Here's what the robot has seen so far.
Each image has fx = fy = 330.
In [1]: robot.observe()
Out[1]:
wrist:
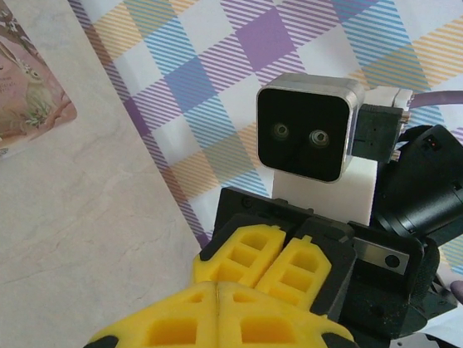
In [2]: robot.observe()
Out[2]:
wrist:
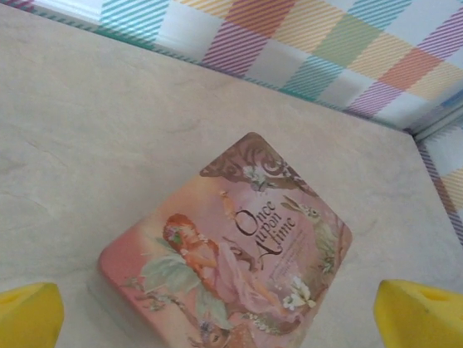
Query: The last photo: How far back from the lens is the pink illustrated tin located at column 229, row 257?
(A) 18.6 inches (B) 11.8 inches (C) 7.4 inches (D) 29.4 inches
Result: (B) 11.8 inches
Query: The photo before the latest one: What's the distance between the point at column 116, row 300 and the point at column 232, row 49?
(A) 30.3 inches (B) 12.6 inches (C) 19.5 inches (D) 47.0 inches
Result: (C) 19.5 inches
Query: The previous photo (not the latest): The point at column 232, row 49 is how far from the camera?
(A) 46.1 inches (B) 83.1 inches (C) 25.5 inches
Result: (C) 25.5 inches
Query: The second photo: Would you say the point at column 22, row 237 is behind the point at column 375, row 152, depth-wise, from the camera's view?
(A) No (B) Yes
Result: (A) No
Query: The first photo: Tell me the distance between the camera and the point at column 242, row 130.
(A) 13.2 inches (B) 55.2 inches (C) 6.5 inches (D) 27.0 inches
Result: (D) 27.0 inches
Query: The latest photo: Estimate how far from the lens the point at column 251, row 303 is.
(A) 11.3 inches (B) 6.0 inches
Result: (A) 11.3 inches
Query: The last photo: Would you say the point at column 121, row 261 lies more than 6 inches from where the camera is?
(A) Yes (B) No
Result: (A) Yes
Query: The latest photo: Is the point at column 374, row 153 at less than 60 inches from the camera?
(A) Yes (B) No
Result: (A) Yes
